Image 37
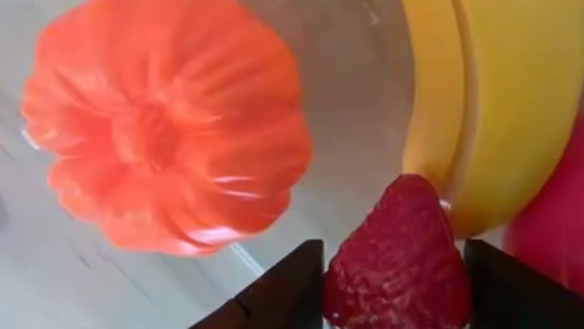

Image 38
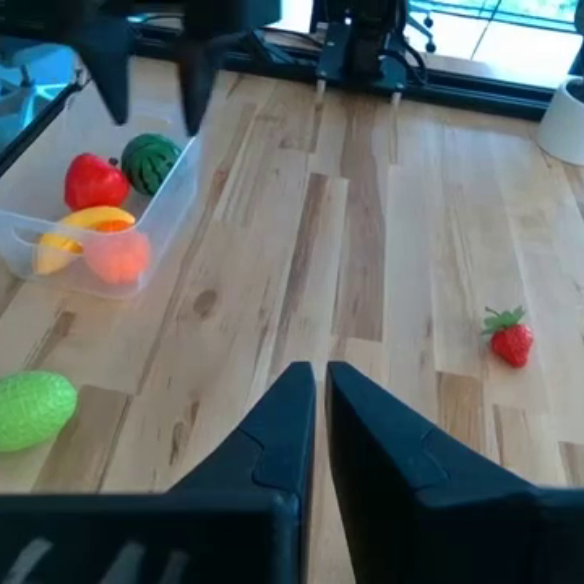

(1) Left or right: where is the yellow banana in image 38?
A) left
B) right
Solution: A) left
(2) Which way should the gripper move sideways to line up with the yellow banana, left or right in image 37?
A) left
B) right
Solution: B) right
